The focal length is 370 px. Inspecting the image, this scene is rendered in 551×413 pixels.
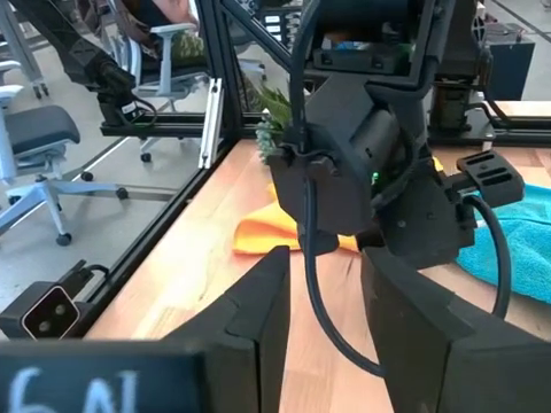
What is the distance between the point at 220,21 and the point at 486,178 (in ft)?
1.51

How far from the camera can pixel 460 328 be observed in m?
0.06

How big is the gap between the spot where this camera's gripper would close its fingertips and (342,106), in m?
0.12

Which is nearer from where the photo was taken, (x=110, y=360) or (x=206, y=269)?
(x=110, y=360)

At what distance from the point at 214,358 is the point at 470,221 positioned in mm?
238

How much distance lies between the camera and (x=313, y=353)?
0.31 m

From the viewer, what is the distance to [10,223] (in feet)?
6.37

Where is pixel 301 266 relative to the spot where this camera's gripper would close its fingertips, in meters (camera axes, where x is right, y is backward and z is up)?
(0.011, -0.288, -0.046)

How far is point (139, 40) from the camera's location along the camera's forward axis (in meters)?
2.23

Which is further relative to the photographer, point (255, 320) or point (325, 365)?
point (325, 365)

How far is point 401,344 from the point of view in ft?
0.25

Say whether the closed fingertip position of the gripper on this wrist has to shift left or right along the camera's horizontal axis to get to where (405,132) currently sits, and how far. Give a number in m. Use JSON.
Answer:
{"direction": "right", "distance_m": 0.064}

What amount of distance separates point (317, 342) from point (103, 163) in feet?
8.35

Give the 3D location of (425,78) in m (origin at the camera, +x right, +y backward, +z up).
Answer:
(0.080, -0.193, 0.068)

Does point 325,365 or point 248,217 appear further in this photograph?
point 248,217

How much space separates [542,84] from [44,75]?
14.000 feet

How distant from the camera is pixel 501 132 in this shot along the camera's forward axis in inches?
21.35

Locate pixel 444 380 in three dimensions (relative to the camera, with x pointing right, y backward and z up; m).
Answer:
(0.028, -0.060, -0.029)

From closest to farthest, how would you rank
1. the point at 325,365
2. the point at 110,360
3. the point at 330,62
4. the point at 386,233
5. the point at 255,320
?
the point at 110,360 → the point at 255,320 → the point at 330,62 → the point at 386,233 → the point at 325,365

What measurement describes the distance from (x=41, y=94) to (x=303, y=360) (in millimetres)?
4023

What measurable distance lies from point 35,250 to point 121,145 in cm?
115.8

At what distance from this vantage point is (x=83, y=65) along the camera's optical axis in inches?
26.38

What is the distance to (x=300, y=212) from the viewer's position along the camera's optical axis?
8.62 inches

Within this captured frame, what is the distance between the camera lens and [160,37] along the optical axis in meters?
2.22

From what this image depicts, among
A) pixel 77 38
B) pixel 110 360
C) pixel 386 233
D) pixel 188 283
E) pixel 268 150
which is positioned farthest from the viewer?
pixel 77 38

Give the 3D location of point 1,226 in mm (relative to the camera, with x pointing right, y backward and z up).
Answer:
(-1358, -1918, -100)

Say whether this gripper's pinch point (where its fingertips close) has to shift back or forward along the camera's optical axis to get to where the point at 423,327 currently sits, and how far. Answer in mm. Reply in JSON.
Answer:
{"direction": "back", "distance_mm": 42}
